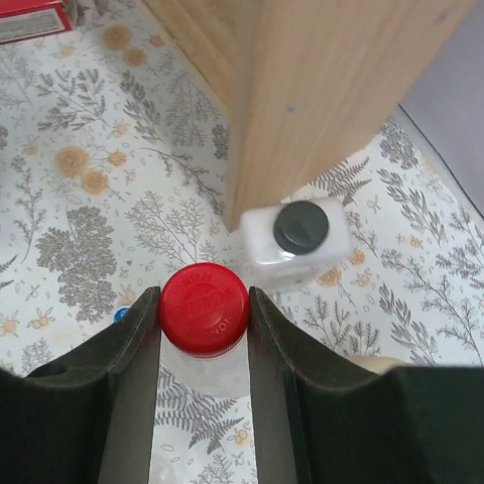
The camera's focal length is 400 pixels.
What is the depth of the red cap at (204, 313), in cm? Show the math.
True size ≈ 3.1 cm
Edge pixels: (204, 262), (204, 356)
Apparent size = 356 - 262 = 94 px
Depth = focal length × true size / apparent size = 400 × 3.1 / 94 = 13.2 cm
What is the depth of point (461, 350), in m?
0.410
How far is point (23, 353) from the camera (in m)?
0.415
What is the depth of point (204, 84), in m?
0.251
